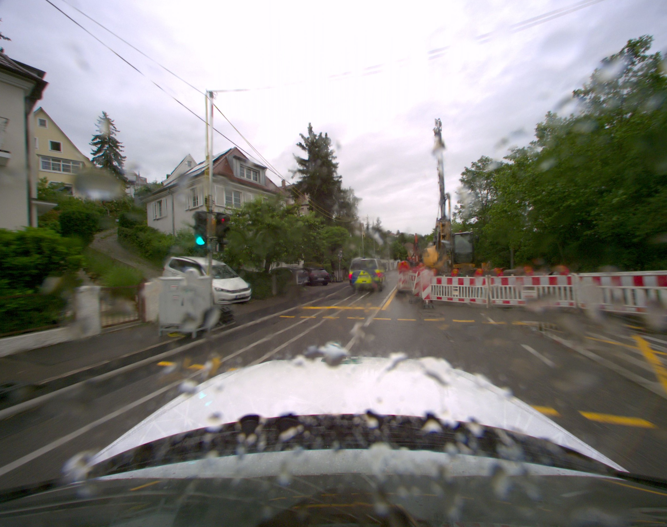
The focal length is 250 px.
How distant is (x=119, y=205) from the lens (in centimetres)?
3896

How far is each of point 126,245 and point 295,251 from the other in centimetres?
1461

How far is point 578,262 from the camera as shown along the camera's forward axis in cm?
1656

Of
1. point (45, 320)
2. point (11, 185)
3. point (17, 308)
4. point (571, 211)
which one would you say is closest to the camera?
point (17, 308)

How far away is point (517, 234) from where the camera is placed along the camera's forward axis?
785 inches

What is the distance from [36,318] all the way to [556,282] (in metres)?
12.7

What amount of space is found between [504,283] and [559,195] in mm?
8587

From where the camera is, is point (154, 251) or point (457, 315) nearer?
point (457, 315)

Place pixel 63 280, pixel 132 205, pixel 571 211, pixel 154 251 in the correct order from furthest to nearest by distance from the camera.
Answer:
pixel 132 205, pixel 154 251, pixel 571 211, pixel 63 280

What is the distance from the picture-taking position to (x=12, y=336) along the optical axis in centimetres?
463

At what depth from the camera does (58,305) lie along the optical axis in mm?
5483

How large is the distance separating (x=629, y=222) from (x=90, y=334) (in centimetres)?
1728

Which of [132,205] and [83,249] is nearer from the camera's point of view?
[83,249]

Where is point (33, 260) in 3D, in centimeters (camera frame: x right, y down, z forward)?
(-605, -4, 496)

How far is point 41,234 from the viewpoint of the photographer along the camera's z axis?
205 inches

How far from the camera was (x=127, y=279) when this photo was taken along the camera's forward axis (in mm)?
8968

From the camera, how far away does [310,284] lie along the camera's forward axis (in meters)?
20.4

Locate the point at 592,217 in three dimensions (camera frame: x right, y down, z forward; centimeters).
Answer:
(1318, -226, 1295)

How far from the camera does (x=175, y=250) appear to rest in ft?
49.0

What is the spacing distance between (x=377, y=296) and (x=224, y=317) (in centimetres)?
738

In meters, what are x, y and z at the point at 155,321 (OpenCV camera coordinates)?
(-5.06, 1.63, 6.91)

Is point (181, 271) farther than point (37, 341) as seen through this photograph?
Yes

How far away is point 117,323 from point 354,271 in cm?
1011
